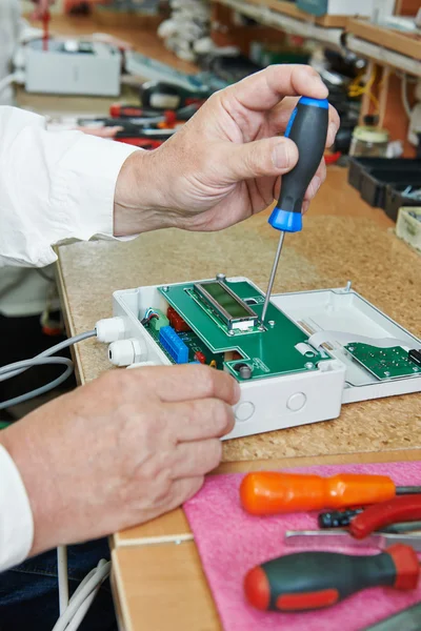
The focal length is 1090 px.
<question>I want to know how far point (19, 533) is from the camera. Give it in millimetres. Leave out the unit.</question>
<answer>609</answer>
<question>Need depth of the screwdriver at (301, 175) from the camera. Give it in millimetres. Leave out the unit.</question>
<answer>725</answer>
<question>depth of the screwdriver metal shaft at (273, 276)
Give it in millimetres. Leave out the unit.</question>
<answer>749</answer>
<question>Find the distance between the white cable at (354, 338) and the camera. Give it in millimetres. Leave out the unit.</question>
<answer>781</answer>
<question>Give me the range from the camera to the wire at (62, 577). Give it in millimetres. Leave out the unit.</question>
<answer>708</answer>
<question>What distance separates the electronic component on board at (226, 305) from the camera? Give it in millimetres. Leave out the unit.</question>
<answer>756</answer>
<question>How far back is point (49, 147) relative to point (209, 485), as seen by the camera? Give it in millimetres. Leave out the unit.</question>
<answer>192</answer>
